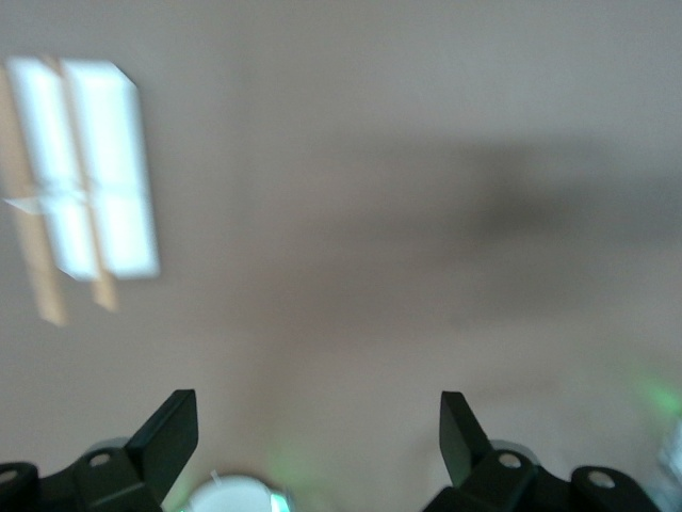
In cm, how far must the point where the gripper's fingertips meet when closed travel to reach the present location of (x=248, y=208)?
41.2

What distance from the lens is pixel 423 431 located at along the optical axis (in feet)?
2.45

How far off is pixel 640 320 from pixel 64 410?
98.1 centimetres

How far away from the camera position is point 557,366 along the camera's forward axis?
0.77 meters

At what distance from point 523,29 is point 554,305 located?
0.44m

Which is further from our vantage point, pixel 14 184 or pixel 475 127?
pixel 475 127

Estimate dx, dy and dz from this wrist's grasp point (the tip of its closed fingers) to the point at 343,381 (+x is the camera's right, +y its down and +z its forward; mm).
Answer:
(9, 133, 504)

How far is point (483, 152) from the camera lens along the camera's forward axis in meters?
0.58

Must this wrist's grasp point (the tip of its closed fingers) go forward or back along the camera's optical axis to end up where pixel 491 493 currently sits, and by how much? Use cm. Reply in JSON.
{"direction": "back", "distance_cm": 7.0}

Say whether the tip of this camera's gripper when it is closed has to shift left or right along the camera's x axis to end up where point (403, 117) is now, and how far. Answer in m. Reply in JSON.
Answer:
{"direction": "right", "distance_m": 0.088}

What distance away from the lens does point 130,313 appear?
0.55 m

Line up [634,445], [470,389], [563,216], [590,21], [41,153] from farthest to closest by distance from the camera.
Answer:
[634,445] > [470,389] > [563,216] > [590,21] > [41,153]

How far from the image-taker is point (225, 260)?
55.5cm

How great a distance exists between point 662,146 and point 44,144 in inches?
33.75

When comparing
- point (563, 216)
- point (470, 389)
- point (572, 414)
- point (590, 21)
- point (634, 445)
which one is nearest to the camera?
point (590, 21)

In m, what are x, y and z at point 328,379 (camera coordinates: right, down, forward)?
(-0.025, 0.189, 0.660)

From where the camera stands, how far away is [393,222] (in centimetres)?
59.1

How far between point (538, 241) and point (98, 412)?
71.4 centimetres

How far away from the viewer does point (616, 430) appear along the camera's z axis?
0.88 meters

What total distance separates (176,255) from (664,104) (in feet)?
2.46

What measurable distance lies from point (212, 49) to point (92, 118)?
154 millimetres

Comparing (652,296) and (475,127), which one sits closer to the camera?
(475,127)

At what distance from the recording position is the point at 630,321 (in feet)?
2.52

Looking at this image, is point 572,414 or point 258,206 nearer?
point 258,206

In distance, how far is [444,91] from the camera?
54.3 centimetres

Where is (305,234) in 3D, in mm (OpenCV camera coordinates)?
(-54, -36, 568)

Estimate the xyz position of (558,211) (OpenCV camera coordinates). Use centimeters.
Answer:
(33.9, -7.7, 64.9)
